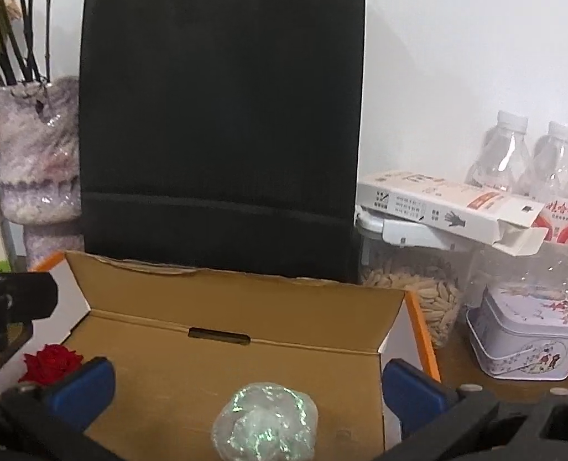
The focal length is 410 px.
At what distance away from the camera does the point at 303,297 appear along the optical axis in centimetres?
34.2

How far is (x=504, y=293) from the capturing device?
1.150ft

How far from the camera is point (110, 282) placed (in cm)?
36.7

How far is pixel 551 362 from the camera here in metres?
0.31

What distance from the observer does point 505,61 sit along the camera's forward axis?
14.09 inches

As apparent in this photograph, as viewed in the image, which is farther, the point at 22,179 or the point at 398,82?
the point at 398,82

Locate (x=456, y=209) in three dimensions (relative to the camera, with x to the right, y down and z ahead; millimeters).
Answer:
(131, -18, 294)

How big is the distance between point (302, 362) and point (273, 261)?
91 millimetres

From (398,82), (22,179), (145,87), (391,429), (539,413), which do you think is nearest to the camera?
(539,413)

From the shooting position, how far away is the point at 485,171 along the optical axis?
38.2 cm

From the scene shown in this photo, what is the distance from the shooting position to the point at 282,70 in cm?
29.4

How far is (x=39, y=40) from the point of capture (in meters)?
0.38

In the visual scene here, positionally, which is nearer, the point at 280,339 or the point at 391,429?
the point at 391,429

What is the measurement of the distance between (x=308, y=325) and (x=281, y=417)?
143 mm

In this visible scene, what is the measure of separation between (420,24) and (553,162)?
7.80 inches

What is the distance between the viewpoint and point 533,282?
375mm

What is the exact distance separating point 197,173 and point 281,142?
0.08 m

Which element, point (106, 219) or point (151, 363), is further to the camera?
point (106, 219)

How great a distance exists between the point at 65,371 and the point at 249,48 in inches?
11.14

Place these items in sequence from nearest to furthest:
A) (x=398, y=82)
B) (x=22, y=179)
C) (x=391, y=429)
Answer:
(x=391, y=429), (x=22, y=179), (x=398, y=82)

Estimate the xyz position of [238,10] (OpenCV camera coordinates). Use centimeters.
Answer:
(-3.2, -17.2, 28.6)

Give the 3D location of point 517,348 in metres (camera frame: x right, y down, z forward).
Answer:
(0.208, 0.099, 0.310)

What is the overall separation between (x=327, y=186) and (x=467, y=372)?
21.2cm
